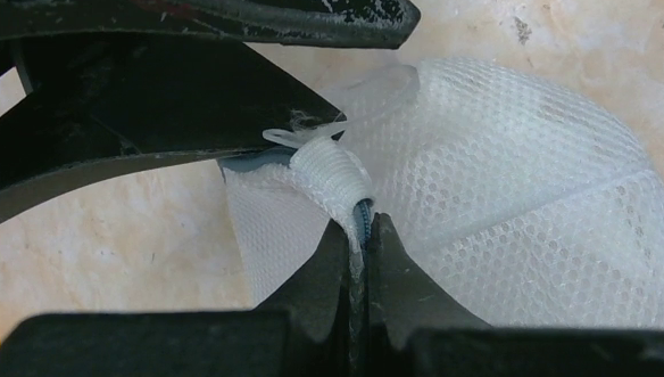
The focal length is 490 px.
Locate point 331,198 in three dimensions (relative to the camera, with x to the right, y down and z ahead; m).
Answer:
(0.000, 0.003, 0.129)

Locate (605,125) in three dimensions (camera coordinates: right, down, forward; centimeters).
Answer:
(11.2, -2.5, 19.2)

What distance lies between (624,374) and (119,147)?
133mm

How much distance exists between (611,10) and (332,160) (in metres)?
0.150

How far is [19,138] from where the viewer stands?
0.132m

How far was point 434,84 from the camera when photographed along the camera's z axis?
21.1 centimetres

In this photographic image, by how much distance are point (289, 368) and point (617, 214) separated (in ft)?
0.613

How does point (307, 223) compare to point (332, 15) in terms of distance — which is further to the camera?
point (307, 223)

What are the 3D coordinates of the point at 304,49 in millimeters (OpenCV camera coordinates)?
(-16, -79, 278)

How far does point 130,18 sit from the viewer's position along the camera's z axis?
9.1 centimetres

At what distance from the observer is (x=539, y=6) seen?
8.31 inches

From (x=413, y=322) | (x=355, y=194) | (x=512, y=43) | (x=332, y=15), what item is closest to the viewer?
(x=413, y=322)

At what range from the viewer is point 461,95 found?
20.5 centimetres

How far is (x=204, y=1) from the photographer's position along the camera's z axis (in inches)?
3.67

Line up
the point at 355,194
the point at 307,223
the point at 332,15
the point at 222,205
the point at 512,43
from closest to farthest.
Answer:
the point at 332,15 → the point at 355,194 → the point at 307,223 → the point at 512,43 → the point at 222,205

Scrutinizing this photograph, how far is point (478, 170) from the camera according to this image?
7.67 inches

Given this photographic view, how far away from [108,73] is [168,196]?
0.209 metres

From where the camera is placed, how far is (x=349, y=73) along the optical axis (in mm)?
264

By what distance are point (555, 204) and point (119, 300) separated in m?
0.321

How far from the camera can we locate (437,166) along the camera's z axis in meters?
0.197

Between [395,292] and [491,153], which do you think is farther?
[491,153]

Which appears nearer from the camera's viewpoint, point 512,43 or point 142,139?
point 142,139

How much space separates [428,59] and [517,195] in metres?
0.082
